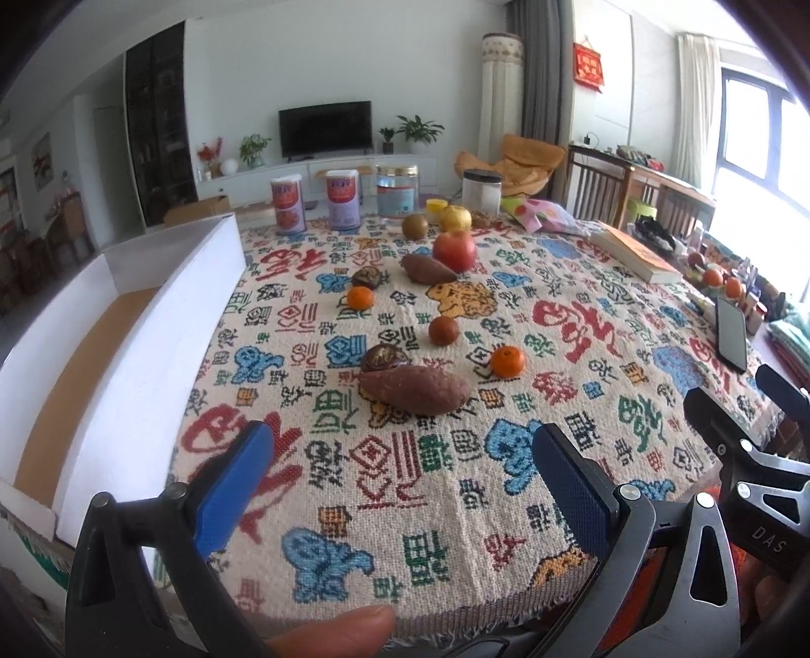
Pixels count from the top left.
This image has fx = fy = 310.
### Packing a shelf left to right in the order shown in the photo, does the book go in before or after the brown sweet potato?
after

### If a gripper meant to grasp the rightmost of the book or the dark round fruit at pixel (385,358) in the image slipped onto the other one, which did it end up grasping?
the dark round fruit

### Which of the yellow apple at pixel (454,218) or the dark round fruit at pixel (385,358) could a straight wire from the camera reach using the shorter length?
the dark round fruit

### If the picture loses rows of pixels from its bottom, does the yellow apple at pixel (454,218) outlast the small brown fruit at pixel (443,330)?
yes

### If I drag the orange mandarin at pixel (508,361) straight toward the dark round fruit at pixel (385,358), which way does it move in the image, left or right?
left

### If the yellow apple at pixel (454,218) were put where the brown sweet potato is and the brown sweet potato where the yellow apple at pixel (454,218) is, would the brown sweet potato be moving toward the camera?
no

